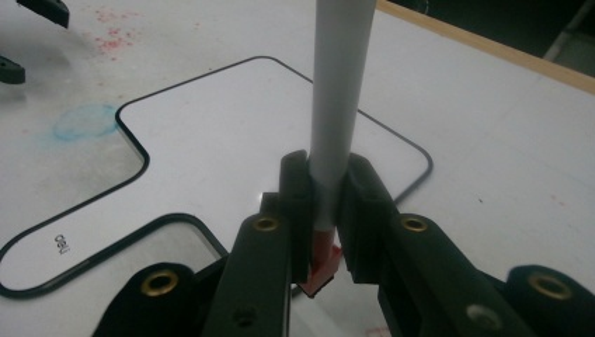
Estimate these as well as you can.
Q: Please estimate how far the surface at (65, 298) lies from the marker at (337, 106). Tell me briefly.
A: About 16.3 centimetres.
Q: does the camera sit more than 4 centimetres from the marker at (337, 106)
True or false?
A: true
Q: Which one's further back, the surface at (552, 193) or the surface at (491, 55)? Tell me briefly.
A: the surface at (491, 55)
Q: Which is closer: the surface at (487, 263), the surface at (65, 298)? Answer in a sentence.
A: The surface at (65, 298) is closer.
